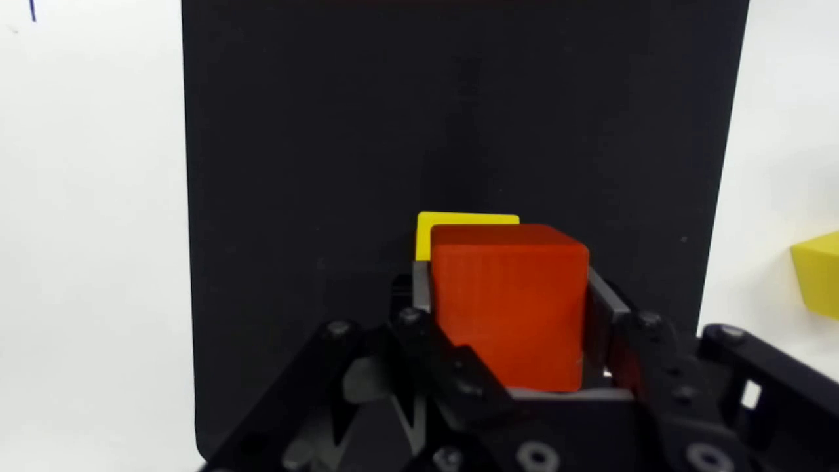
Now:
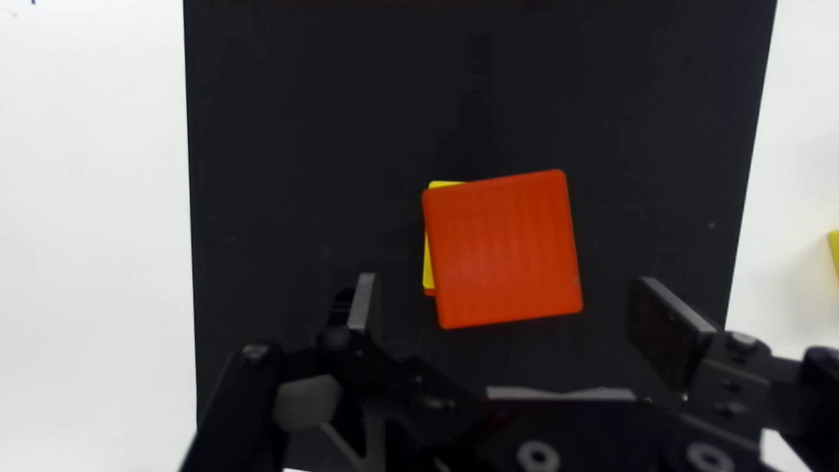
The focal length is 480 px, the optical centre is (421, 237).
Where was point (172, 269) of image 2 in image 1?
[170, 280]
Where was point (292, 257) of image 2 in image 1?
[287, 269]
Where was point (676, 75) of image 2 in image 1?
[652, 98]
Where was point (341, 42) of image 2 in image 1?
[335, 64]
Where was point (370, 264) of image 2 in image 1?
[364, 275]
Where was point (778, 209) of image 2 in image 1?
[746, 224]
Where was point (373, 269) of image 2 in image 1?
[366, 279]
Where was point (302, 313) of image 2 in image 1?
[297, 321]
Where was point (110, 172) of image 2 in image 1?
[109, 186]
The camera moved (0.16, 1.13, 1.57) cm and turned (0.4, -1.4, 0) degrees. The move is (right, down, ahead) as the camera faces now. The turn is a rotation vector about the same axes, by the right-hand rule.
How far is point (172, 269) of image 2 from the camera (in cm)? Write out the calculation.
In image 1: (170, 280)
Lens distortion: small
Without the rotation = (170, 280) rotated by (-0.4, 1.4, 0) degrees = (185, 283)
Parallax in y = 283 − 269 = 14 px
Pixels from centre = 283 − 237 = 46 px
Depth = (focal length × move down − pixels from centre × move ahead) / parallax = (480 × 1.13 − 46 × 1.57) / 14 = (542.4 − 72.22) / 14 = 470.18 / 14 = 33.6 cm
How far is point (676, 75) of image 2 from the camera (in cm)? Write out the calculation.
In image 1: (652, 98)
Lens distortion: small
Without the rotation = (652, 98) rotated by (-0.4, 1.4, 0) degrees = (666, 100)
Parallax in y = 100 − 75 = 25 px
Pixels from centre = 100 − 237 = -137 px
Depth = (focal length × move down − pixels from centre × move ahead) / parallax = (480 × 1.13 − (-137) × 1.57) / 25 = (542.4 − (-215.09)) / 25 = 757.49 / 25 = 30.3 cm
